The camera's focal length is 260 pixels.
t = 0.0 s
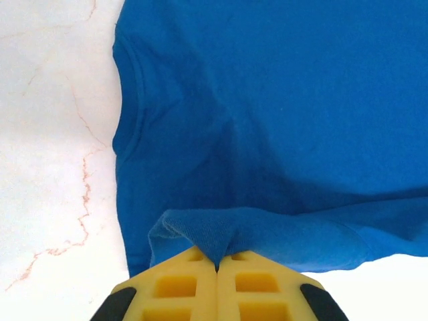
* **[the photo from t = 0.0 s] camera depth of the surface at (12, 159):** 26.1cm
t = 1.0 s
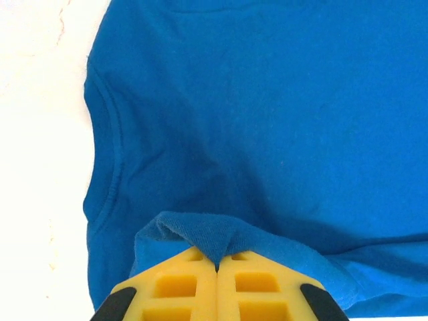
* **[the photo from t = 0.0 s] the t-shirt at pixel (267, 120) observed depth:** 26.9cm
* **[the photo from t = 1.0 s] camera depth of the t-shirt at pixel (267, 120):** 24.1cm
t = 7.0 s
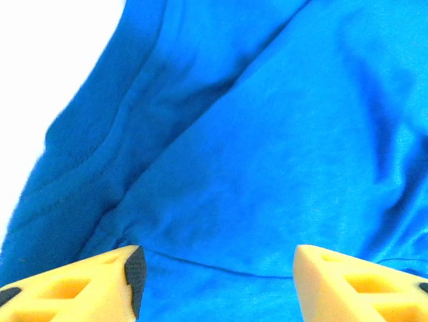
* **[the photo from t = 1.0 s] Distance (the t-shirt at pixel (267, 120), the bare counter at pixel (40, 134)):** 20.3cm
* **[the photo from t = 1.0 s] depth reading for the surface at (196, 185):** 23.2cm
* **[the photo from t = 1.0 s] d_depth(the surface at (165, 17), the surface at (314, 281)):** 17.3cm
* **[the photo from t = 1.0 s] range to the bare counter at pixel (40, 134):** 22.9cm
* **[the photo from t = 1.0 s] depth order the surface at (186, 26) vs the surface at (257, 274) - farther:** The surface at (186, 26)
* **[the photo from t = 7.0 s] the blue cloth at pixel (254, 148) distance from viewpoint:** 13.8cm
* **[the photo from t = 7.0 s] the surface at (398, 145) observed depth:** 17.6cm
